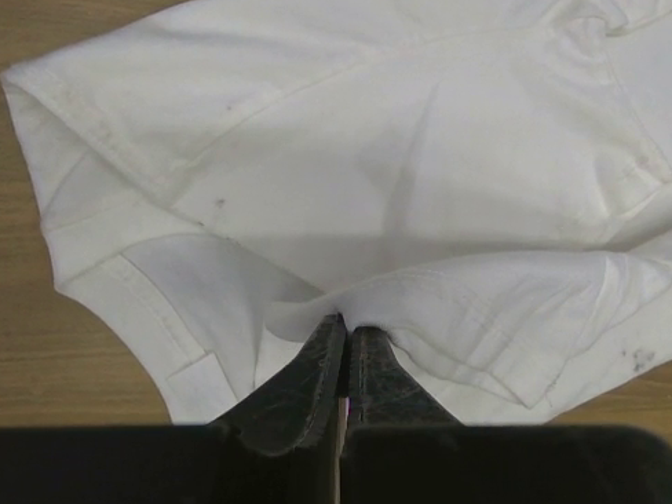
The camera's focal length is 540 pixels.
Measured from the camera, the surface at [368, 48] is 25 centimeters away.
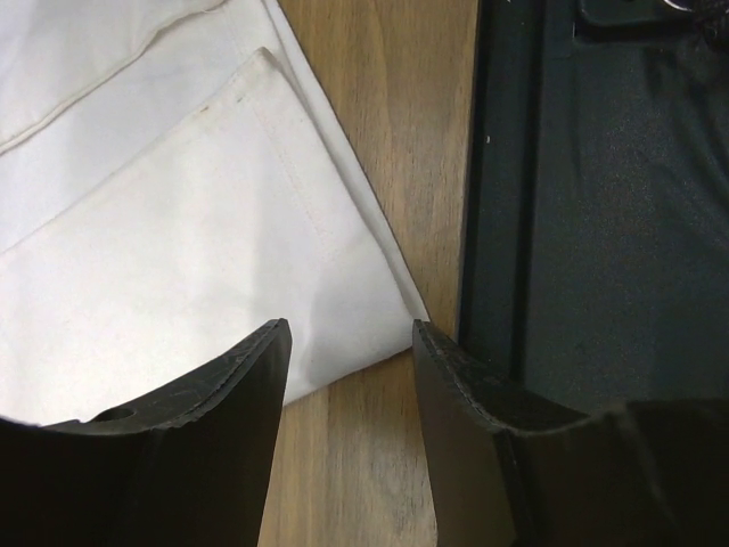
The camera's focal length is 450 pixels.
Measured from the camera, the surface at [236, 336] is 19 centimeters away.
